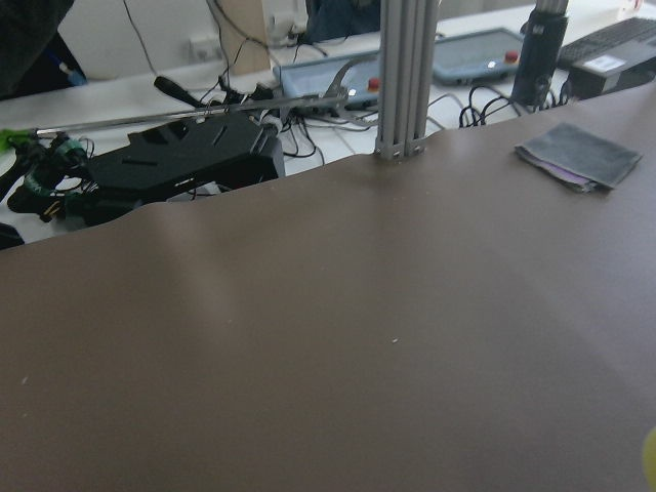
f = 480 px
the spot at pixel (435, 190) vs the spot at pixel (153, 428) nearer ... the spot at pixel (153, 428)
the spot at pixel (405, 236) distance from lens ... 54.0 cm
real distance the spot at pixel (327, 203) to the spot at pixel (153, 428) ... 31.4 cm
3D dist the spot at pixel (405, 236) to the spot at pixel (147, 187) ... 32.3 cm
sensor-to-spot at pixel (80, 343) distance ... 45.1 cm
